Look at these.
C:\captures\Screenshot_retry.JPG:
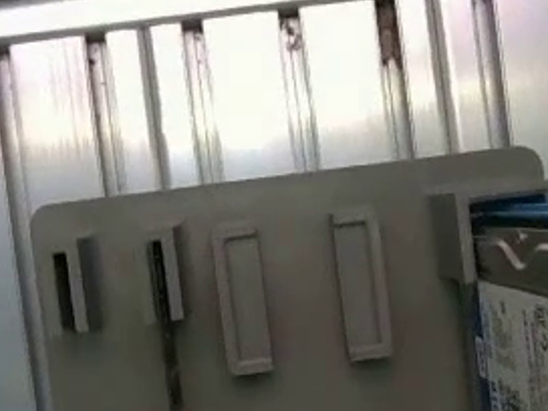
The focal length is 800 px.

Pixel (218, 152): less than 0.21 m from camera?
no
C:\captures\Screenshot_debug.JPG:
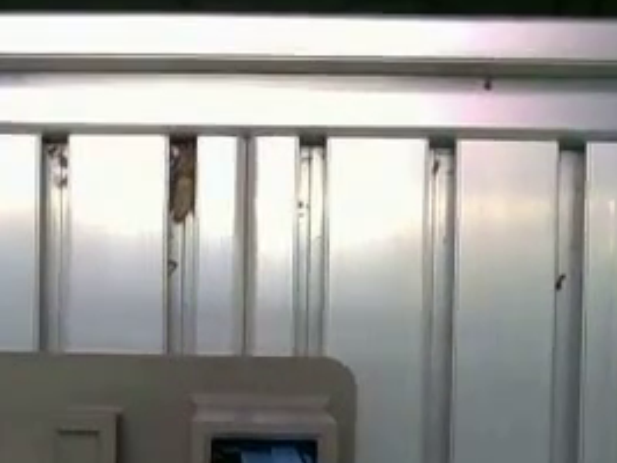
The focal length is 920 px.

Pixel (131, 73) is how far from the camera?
about 0.288 m
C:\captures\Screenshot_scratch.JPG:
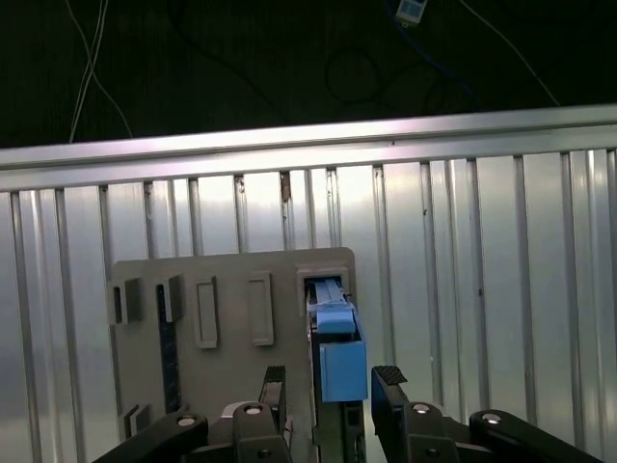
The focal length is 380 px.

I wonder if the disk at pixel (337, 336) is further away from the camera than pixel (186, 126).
no
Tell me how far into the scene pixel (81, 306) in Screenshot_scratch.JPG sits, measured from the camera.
about 0.333 m
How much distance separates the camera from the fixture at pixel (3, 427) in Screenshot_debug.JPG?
about 0.266 m
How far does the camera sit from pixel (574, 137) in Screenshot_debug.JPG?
about 0.294 m
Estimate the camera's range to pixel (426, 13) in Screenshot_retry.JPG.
about 0.331 m
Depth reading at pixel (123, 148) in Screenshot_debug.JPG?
about 0.285 m
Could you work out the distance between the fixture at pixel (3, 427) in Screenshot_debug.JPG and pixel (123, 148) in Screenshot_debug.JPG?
about 0.092 m
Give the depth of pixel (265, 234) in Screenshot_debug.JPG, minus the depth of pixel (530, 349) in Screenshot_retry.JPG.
0.042 m
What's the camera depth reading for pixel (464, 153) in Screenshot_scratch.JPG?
about 0.322 m
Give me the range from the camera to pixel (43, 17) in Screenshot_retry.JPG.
about 0.326 m
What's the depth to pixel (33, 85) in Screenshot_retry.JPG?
about 0.325 m
